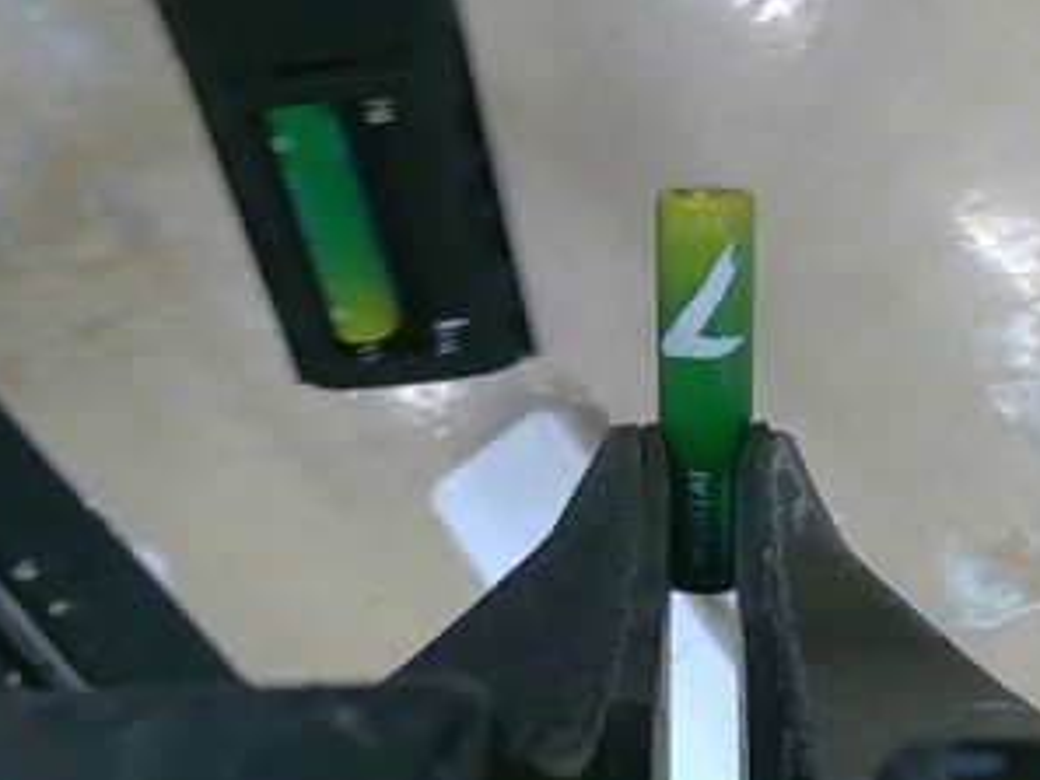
Roughly how long would you say the green battery near (705, 229) is, in cm?
4.1
